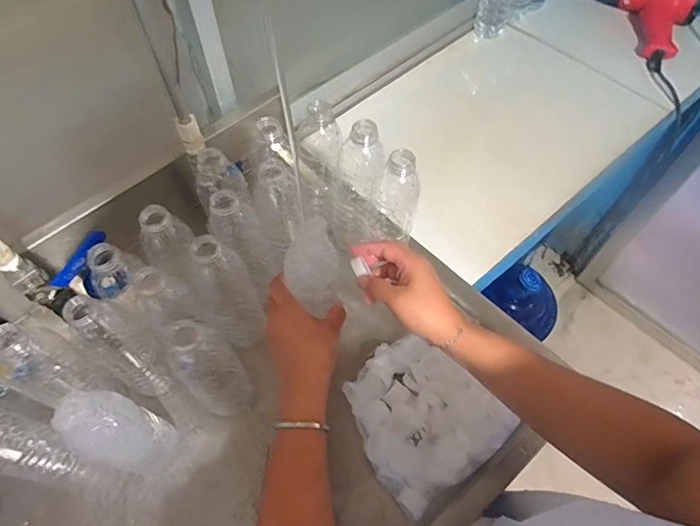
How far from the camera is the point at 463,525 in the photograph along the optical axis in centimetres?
49.4

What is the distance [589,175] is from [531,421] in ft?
2.70

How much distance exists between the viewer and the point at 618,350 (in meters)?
1.59

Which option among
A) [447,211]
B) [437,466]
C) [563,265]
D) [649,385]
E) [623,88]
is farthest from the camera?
[563,265]

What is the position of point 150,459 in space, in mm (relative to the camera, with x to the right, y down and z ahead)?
(-215, 212, 460)

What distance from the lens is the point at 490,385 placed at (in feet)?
1.47

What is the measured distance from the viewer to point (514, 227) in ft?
4.09

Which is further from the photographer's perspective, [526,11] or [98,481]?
[526,11]

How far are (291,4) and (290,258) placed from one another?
521 mm

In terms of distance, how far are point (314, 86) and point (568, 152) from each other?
0.61 m

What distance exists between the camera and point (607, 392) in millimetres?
407

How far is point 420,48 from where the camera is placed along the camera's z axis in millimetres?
964

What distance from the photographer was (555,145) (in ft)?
3.63

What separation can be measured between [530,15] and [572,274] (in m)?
0.97

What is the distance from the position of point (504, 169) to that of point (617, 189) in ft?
1.73

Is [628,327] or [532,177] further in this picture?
[628,327]

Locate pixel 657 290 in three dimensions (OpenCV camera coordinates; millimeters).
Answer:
(1094, 108, 1671)

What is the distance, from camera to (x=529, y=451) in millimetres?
537

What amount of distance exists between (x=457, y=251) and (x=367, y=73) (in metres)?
0.58

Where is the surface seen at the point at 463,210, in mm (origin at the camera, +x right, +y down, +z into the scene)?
(307, -137, 1279)

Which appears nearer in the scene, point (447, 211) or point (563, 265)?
point (447, 211)

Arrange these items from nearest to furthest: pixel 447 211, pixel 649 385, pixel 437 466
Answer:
pixel 437 466 → pixel 447 211 → pixel 649 385

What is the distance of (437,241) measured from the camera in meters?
1.32
